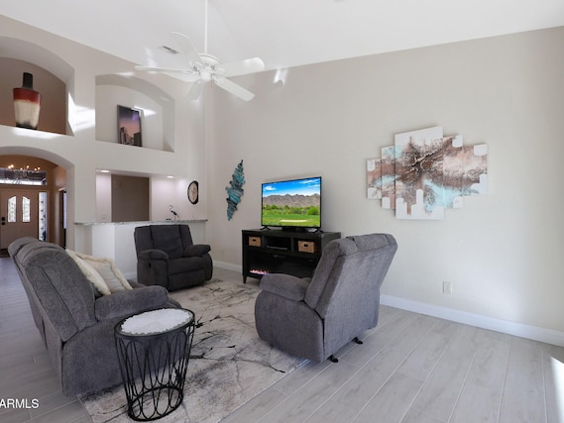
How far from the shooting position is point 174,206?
6.73m

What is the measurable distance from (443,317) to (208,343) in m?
2.50

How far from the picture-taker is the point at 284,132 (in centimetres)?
462

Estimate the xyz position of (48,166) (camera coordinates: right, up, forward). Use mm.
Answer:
(-7635, 1454, 9359)

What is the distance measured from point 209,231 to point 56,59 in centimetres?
383

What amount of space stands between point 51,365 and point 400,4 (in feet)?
14.4

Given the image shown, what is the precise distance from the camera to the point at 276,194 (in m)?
4.45

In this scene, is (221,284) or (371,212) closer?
(371,212)

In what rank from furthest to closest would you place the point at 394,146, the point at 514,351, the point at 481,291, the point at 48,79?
the point at 48,79 > the point at 394,146 > the point at 481,291 > the point at 514,351

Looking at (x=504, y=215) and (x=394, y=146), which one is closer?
(x=504, y=215)

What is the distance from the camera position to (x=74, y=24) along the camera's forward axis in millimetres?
4369

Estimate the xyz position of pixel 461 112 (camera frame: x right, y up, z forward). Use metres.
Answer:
(1.89, 1.04, 2.98)

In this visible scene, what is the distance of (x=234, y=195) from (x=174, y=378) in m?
3.72

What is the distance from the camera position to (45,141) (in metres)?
4.54

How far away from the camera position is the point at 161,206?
262 inches

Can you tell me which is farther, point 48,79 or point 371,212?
point 48,79

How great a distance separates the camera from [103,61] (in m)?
5.03

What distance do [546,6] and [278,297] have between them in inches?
131

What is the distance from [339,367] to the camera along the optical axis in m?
2.18

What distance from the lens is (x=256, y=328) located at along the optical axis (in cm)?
273

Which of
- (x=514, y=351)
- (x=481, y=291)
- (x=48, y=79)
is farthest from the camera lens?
(x=48, y=79)

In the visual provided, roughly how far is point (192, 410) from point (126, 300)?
0.81 meters

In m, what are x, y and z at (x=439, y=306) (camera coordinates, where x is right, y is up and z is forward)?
(1.76, -1.06, 3.15)
